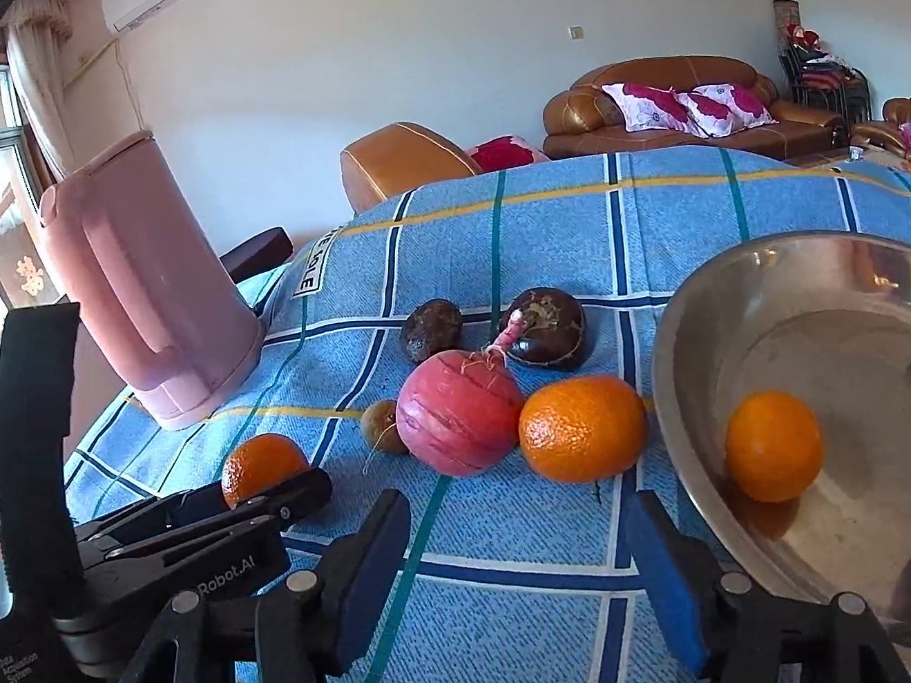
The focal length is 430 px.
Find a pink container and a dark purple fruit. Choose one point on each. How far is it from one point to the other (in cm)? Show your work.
Pink container: at (166, 309), depth ≈ 22.7 cm
Dark purple fruit: at (554, 340), depth ≈ 20.0 cm
Offset in the image plane ≈ 27.4 cm
Depth offset = 22.7 - 20.0 = 2.7 cm
Straight-line distance = √(offset in the image plane² + depth offset²) = √(27.4² + 2.7²) = 27.5 cm
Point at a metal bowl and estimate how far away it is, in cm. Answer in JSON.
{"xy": [819, 318], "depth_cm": 18.6}
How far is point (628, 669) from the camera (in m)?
0.102
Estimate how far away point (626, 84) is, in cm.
187.9
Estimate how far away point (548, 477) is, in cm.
15.0
